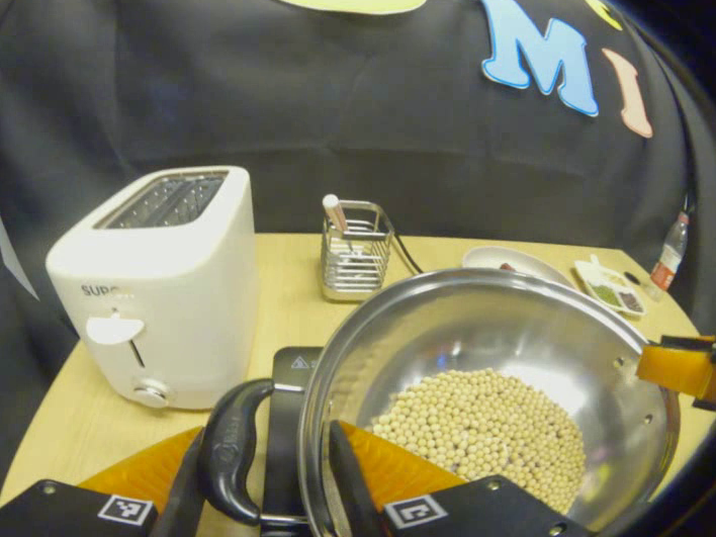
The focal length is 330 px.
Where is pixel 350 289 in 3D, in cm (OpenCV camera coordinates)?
(-0.9, 3.0, 41.0)

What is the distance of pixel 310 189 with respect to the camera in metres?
0.54

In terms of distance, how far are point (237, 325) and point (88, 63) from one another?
21.37 inches

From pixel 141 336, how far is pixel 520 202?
0.74 m

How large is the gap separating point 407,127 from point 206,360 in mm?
513

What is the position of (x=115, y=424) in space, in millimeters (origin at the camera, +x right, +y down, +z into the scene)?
(-193, 153, 184)

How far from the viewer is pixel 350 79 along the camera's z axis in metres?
0.44

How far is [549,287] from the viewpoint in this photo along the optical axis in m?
0.25

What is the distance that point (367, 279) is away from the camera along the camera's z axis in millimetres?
417

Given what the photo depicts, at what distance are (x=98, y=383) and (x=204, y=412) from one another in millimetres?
115

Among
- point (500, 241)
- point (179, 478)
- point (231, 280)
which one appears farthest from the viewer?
point (500, 241)

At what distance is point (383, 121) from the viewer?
1.637 feet

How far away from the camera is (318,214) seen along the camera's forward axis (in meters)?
0.58

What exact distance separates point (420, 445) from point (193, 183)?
0.32 meters

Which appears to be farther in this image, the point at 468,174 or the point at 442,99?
the point at 468,174

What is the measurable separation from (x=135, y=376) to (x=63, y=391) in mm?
127

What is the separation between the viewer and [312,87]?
43.5 centimetres

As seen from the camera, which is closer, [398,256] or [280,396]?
[280,396]

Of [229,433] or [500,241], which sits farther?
[500,241]

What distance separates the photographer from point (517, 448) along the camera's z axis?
0.598 feet

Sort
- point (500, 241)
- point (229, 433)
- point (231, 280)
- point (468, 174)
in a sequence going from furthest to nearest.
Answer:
point (500, 241) > point (468, 174) > point (231, 280) > point (229, 433)

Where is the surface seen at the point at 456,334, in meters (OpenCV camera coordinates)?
(0.083, 0.058, 0.251)

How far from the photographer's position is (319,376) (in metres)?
0.15
